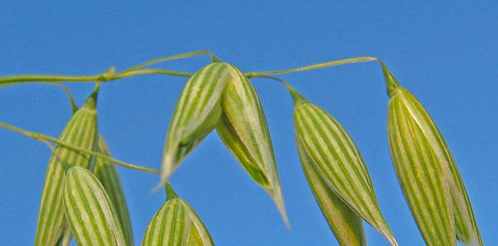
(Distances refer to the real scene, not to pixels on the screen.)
| the spot at pixel [422, 166] to the spot at pixel [224, 108] straight line | 3 cm |
| range the striped husk at [249, 136] to the spot at pixel [181, 114] | 1 cm |
| depth reading for the striped husk at [249, 136] | 14 cm |
| camera depth of the spot at pixel [422, 166] | 15 cm |
| the spot at pixel [224, 108] depth estimate | 14 cm |
